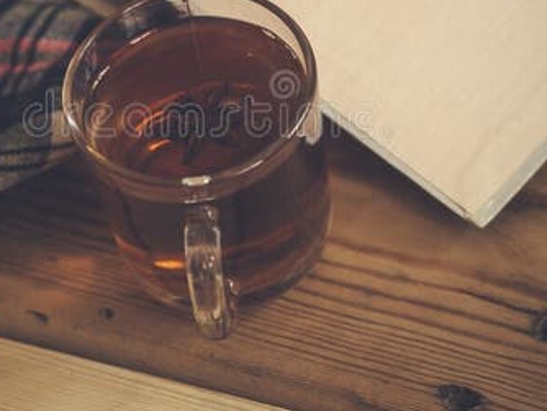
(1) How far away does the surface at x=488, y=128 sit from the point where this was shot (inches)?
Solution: around 22.0 in
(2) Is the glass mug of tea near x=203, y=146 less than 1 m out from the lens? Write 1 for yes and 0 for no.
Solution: 1
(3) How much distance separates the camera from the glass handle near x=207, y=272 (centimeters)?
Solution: around 51.1 cm
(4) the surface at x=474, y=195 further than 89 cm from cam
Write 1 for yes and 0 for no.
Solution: 0
